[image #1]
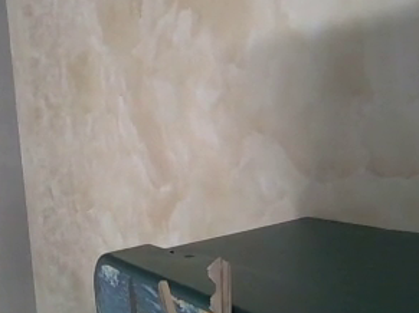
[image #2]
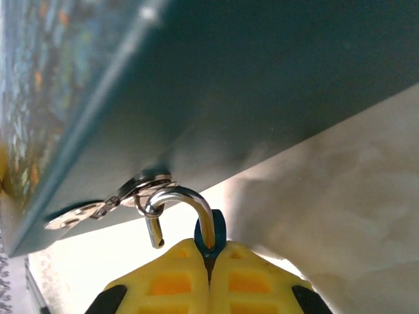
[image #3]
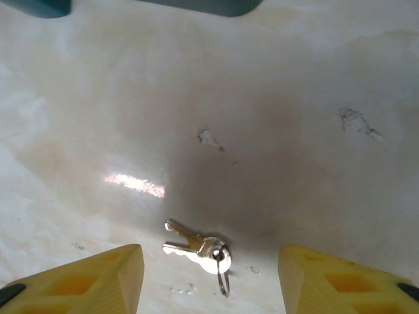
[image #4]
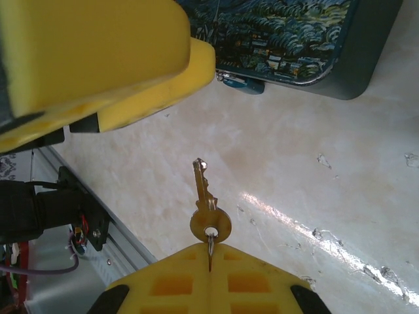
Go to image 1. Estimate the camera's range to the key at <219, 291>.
103 mm
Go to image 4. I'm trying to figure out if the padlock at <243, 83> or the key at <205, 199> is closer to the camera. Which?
the key
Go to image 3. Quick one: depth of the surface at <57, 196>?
122 mm
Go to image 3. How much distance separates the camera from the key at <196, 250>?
112 mm
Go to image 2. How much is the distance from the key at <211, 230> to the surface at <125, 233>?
132 mm
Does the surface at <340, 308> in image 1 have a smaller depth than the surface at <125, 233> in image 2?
yes
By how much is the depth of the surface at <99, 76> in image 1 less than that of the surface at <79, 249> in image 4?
113 mm
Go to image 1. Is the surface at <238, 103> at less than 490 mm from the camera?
yes
